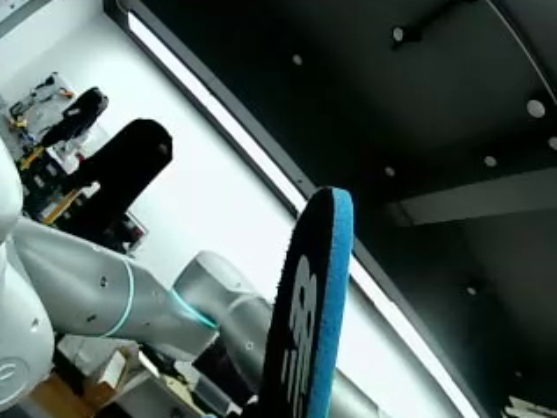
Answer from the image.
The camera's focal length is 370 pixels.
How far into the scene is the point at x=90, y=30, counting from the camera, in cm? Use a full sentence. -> Looking through the camera, the point at x=90, y=30 is about 320.8 cm away.
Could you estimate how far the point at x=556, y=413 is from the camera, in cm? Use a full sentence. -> Measured from the camera, the point at x=556, y=413 is 217.4 cm away.
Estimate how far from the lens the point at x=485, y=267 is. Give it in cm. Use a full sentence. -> In this image, the depth of the point at x=485, y=267 is roughly 303.9 cm.
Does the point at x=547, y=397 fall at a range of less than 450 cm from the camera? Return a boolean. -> true
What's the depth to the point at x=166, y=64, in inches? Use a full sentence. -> The z-distance from the camera to the point at x=166, y=64 is 123.5 in.
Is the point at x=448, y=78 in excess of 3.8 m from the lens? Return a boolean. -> false
